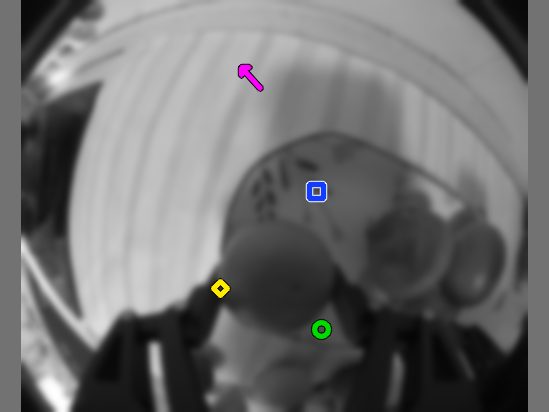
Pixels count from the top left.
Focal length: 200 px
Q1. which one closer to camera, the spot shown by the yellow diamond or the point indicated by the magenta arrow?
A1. The spot shown by the yellow diamond.

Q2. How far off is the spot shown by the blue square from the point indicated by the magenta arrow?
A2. 13.6 cm.

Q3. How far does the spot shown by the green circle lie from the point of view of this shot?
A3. 14.1 cm.

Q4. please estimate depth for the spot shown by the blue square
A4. 14.2 cm.

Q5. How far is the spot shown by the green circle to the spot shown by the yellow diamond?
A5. 10.3 cm.

